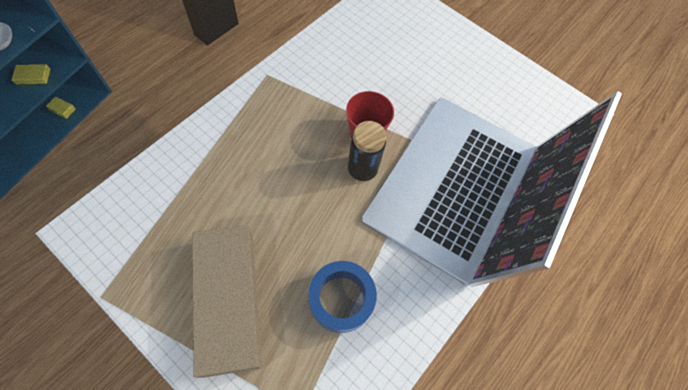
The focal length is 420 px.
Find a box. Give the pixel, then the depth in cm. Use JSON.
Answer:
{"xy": [225, 302], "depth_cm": 65.9}

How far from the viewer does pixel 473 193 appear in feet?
2.65

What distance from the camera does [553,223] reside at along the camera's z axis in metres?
0.59

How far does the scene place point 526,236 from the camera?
0.64m

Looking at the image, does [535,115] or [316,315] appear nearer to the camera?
[316,315]

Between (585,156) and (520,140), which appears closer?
(585,156)

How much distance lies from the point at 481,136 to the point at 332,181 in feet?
1.06

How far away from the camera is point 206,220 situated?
0.77 metres

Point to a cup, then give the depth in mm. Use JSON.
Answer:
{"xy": [369, 110], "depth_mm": 849}

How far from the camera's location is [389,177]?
0.81 meters

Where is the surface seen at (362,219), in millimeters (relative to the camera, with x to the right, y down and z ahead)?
(34, 46, 775)

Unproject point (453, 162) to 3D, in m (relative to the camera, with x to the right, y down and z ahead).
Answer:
(0.219, -0.065, 0.836)

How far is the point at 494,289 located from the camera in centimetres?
163.9

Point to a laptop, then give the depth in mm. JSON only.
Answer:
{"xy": [486, 192], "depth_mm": 811}

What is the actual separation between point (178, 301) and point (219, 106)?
400mm

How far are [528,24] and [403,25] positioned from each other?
158.4cm

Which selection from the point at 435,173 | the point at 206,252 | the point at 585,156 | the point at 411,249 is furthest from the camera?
the point at 435,173

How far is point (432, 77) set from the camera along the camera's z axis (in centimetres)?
94.0

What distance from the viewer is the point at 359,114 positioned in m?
0.85

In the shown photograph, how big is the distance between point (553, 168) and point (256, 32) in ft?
5.83
